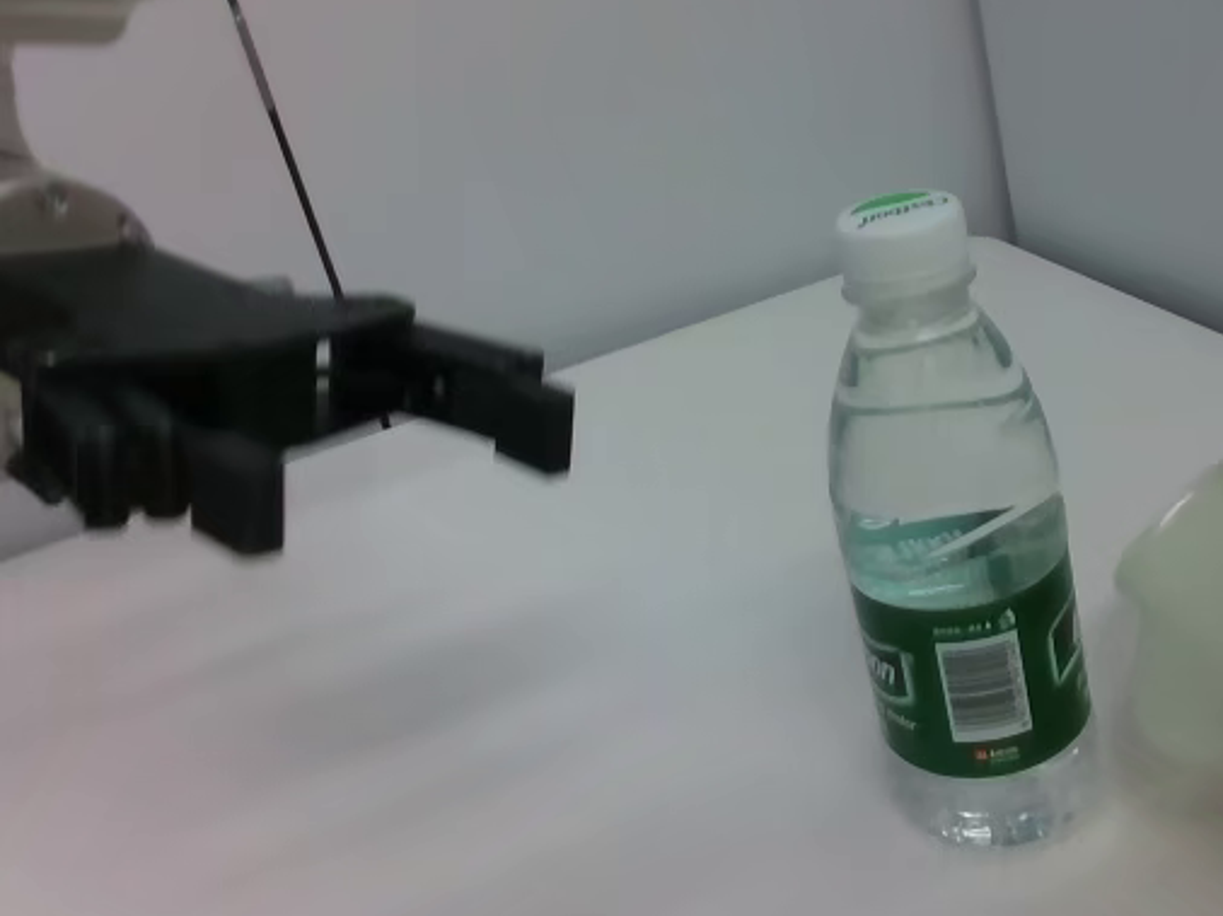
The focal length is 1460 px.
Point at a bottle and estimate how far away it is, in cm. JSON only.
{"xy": [943, 470], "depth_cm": 36.2}
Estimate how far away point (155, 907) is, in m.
0.45
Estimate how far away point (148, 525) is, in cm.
71.2
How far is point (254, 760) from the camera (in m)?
0.52
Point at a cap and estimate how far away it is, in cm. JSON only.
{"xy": [900, 240], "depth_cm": 34.3}
